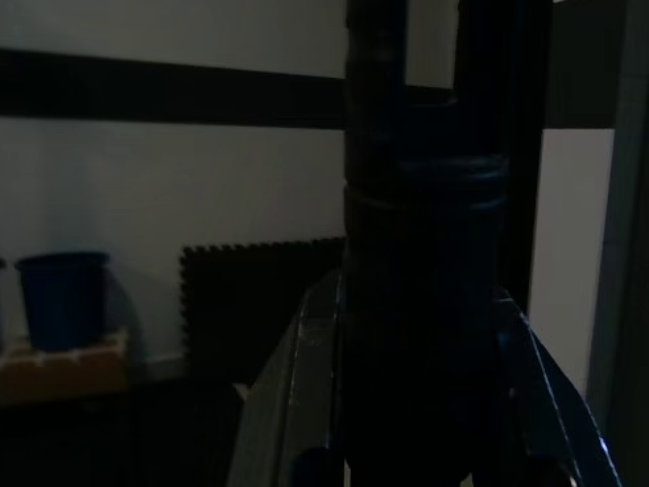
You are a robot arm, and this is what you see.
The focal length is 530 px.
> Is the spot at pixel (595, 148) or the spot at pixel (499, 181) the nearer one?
The spot at pixel (499, 181).
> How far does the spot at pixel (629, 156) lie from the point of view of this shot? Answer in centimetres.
Approx. 87.3 centimeters.
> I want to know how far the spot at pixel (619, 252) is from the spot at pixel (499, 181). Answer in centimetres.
Approx. 97.1 centimeters.
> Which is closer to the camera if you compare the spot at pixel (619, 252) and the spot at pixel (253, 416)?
The spot at pixel (253, 416).
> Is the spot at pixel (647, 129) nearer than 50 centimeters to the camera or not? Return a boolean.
False
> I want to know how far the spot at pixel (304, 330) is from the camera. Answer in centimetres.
Approx. 8.0 centimeters.
